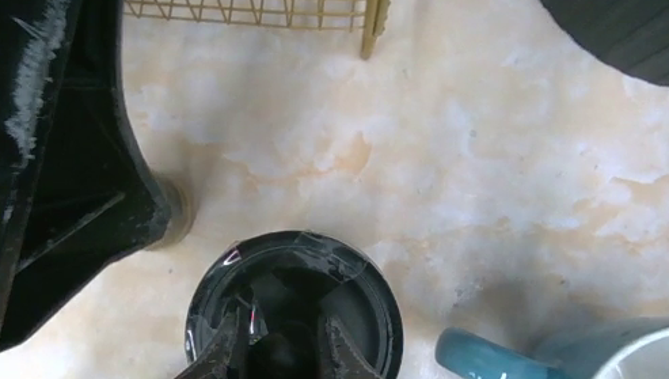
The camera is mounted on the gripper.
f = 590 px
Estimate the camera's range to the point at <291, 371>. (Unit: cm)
The depth is 13 cm.
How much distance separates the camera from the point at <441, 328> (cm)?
28 cm.
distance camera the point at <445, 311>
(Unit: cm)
Depth: 28 cm.
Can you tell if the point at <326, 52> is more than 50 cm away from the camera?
No.
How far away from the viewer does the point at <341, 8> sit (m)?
0.30 m, roughly.
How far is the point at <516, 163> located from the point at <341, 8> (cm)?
Approximately 11 cm.
